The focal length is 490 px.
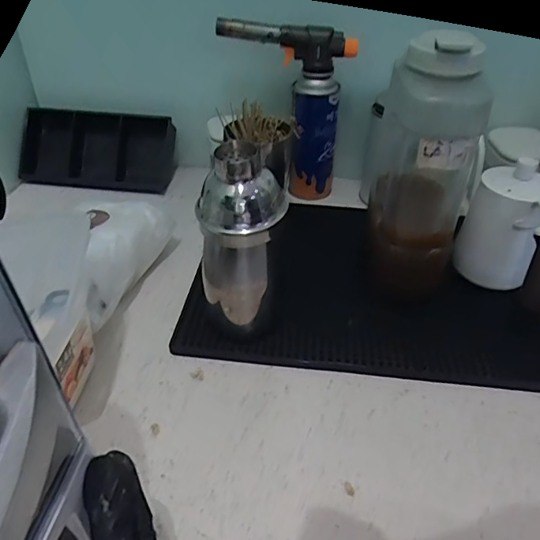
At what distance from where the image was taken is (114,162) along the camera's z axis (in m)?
0.721

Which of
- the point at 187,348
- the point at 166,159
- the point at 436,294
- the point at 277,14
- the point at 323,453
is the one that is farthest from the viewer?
the point at 277,14

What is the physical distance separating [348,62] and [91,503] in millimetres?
591

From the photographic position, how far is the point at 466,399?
458mm

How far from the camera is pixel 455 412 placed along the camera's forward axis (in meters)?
0.449

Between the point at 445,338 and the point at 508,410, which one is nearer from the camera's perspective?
the point at 508,410

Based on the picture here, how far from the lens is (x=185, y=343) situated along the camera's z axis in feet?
1.647

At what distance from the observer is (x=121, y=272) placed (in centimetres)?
51.8

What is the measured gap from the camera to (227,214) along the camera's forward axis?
427 mm

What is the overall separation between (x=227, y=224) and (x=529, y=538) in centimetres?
33.5

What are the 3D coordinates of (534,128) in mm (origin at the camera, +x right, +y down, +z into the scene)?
(349, -187, 654)

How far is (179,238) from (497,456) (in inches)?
16.95

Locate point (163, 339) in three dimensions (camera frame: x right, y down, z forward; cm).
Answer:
(-11.0, 7.2, 50.7)

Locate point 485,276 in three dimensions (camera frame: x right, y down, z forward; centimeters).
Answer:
(24.1, 0.8, 55.3)

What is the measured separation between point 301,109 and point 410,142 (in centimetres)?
21.3

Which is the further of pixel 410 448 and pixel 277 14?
pixel 277 14

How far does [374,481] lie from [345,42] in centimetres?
50.0

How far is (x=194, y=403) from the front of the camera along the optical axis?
1.485 ft

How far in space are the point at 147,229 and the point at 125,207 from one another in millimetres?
38

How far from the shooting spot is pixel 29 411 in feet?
0.557

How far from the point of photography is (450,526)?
1.221ft

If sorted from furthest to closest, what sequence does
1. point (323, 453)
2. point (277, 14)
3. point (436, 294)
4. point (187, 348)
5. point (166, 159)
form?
point (277, 14) > point (166, 159) > point (436, 294) > point (187, 348) > point (323, 453)

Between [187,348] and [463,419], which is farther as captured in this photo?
[187,348]
